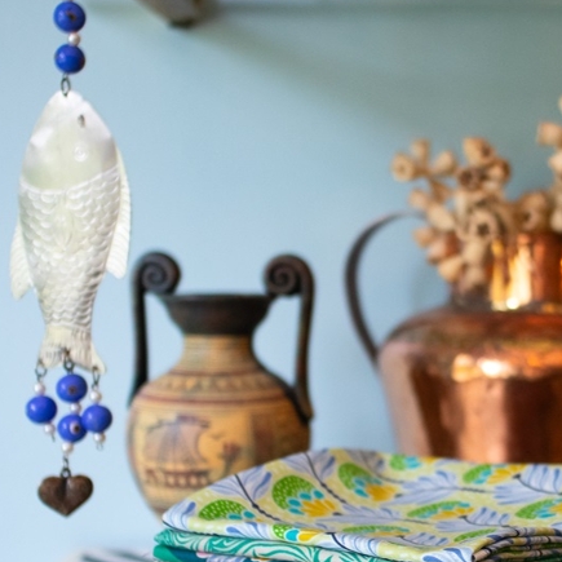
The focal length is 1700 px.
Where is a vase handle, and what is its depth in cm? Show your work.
Location: (290, 286)
Edges: (287, 255), (308, 423)
Size in pixels = sqrt((308 - 287)^2 + (423 - 255)^2) = 169 px
Physical size: about 11.8 cm
Depth = focal length * physical size / size in pixels = 1700 * 11.8 / 169 = 118.7 cm
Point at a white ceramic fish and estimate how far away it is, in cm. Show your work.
Location: (70, 225)
Edges: (57, 364), (72, 91)
Size in pixels = sqrt((72 - 57)^2 + (364 - 91)^2) = 273 px
Physical size: about 15.1 cm
Depth = focal length * physical size / size in pixels = 1700 * 15.1 / 273 = 94.0 cm
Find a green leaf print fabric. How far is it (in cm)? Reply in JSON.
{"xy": [412, 507], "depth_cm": 95.3}
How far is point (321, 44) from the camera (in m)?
1.302
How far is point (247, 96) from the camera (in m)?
1.306
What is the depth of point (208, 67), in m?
1.303
